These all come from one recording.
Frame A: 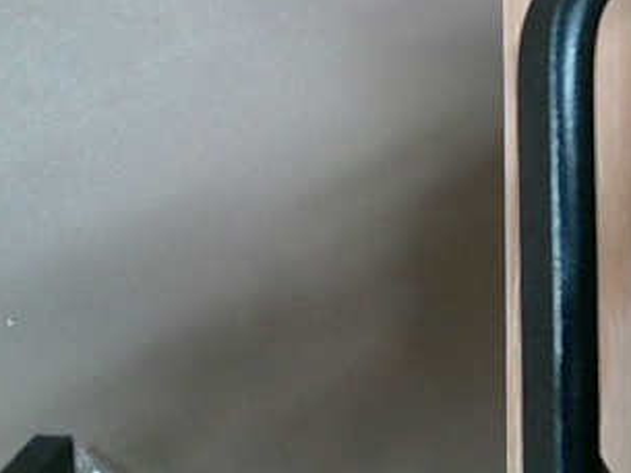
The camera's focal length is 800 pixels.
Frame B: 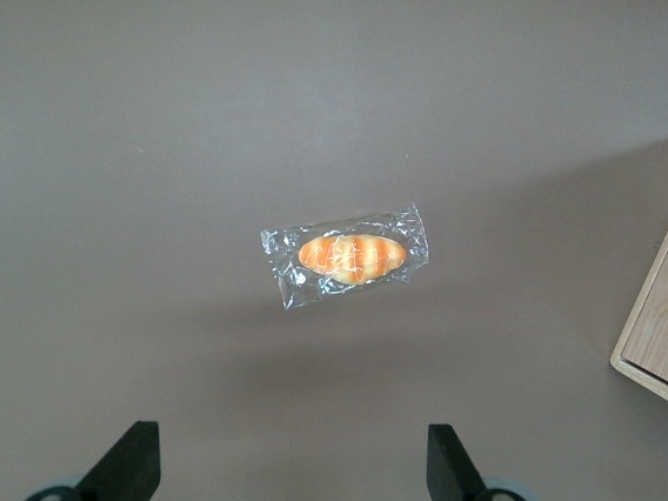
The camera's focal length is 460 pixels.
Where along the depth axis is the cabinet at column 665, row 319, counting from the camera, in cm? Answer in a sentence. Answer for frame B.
Judging by eye, the cabinet at column 665, row 319 is 54.9 cm from the camera.
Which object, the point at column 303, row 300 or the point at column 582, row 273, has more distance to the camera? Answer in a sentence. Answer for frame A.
Of the point at column 303, row 300 and the point at column 582, row 273, the one sitting further away is the point at column 303, row 300.
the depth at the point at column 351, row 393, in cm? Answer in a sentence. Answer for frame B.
Looking through the camera, the point at column 351, row 393 is about 60.5 cm away.
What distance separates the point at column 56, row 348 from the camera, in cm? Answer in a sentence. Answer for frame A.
Relative to the camera, the point at column 56, row 348 sits at a depth of 34.3 cm.
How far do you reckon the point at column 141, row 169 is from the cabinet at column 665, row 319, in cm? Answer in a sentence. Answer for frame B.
Taking depth into account, the point at column 141, row 169 and the cabinet at column 665, row 319 are 65.9 cm apart.
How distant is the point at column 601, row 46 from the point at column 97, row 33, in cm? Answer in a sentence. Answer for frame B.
The point at column 97, row 33 and the point at column 601, row 46 sit about 60.5 cm from each other.
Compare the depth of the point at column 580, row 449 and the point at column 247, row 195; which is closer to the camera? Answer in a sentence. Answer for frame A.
Of the point at column 580, row 449 and the point at column 247, row 195, the shallower in depth is the point at column 580, row 449.
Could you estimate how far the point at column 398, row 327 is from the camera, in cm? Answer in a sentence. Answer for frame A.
The distance from the camera to the point at column 398, row 327 is 37.0 cm.
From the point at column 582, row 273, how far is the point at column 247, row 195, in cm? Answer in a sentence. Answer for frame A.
Between the point at column 582, row 273 and the point at column 247, row 195, the distance is 25.6 cm.
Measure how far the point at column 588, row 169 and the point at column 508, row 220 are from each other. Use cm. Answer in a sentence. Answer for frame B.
From the point at column 588, row 169 to the point at column 508, row 220 it is 11.8 cm.
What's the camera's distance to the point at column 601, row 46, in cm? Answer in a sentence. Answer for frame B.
The range from the camera to the point at column 601, row 46 is 56.3 cm.
